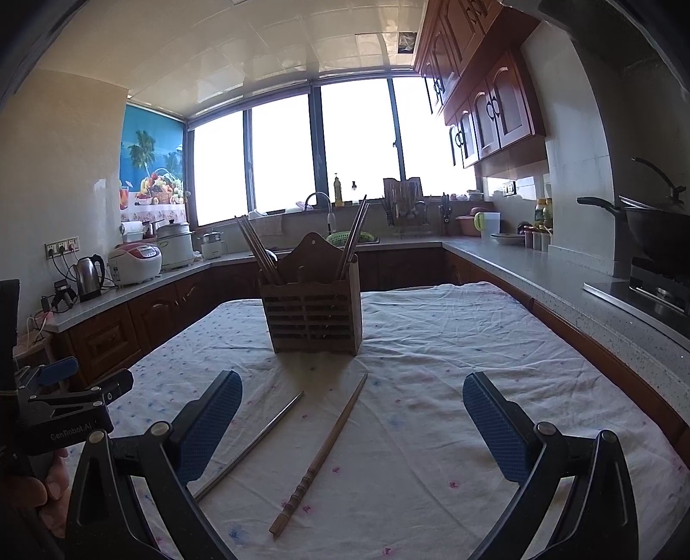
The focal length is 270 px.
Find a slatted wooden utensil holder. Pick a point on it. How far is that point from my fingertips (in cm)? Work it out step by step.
Where the fingertips would meet: at (352, 368), depth: about 12.9 cm
Slatted wooden utensil holder: at (310, 315), depth: about 39.5 cm
Ahead = object depth - fingertip depth = 39.5 - 12.9 = 26.6 cm
Right of the fingertips: about -6.1 cm
Down from the fingertips: about -0.5 cm
Straight-line distance = sqrt(ahead^2 + right^2 + down^2) = sqrt(26.6^2 + (-6.1)^2 + (-0.5)^2) = 27.3 cm
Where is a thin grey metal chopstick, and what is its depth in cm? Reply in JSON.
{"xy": [262, 434], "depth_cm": 23.7}
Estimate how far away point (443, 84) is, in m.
1.177
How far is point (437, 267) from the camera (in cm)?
139.8
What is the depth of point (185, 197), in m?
2.087
